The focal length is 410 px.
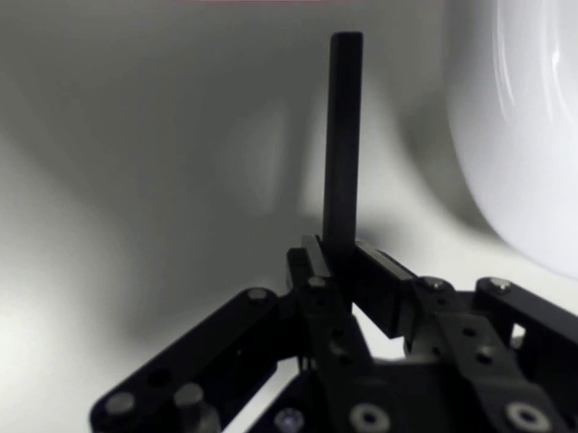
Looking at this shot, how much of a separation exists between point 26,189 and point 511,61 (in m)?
0.223

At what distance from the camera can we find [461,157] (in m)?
0.177

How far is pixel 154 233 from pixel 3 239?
0.279ft

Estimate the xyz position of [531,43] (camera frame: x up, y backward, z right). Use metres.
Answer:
(0.063, -0.158, 0.088)

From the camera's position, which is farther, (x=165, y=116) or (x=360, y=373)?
(x=165, y=116)

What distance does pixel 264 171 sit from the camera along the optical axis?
0.619 ft

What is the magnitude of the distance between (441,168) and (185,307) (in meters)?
0.148

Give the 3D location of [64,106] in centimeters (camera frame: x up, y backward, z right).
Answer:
(5.1, -18.1, -10.3)

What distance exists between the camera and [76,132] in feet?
0.611

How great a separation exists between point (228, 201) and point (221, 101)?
4.7cm

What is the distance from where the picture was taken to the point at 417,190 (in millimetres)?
187

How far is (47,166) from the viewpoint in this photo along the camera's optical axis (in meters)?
0.194

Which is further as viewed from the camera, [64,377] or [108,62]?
[64,377]

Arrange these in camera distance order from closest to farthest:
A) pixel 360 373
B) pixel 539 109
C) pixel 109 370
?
pixel 360 373 → pixel 539 109 → pixel 109 370

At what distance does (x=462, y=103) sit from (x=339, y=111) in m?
0.057

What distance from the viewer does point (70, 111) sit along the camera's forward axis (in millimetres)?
182

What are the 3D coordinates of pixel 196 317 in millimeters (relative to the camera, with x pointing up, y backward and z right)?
(-57, -228, -52)

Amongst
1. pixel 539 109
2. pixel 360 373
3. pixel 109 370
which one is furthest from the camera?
pixel 109 370

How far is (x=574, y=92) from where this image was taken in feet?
0.539

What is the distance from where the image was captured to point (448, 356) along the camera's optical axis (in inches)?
3.68

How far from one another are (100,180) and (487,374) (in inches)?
7.04

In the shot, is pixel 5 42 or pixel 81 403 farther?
pixel 81 403

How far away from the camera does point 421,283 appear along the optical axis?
0.413 feet
